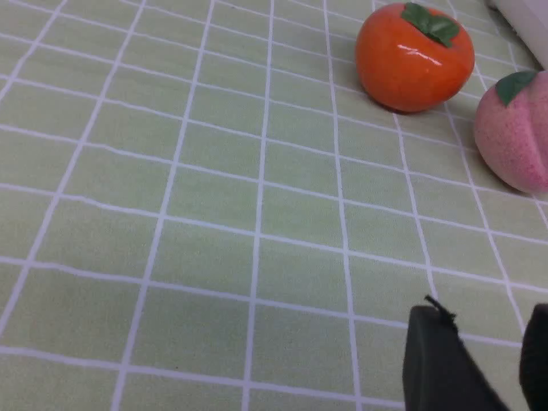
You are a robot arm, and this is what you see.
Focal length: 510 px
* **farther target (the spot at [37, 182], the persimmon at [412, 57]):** persimmon at [412, 57]
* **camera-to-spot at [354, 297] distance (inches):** 9.4
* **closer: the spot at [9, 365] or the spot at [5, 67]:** spot at [9, 365]
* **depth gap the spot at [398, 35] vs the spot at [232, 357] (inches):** 5.1
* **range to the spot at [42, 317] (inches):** 7.6
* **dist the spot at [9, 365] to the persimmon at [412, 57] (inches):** 10.9
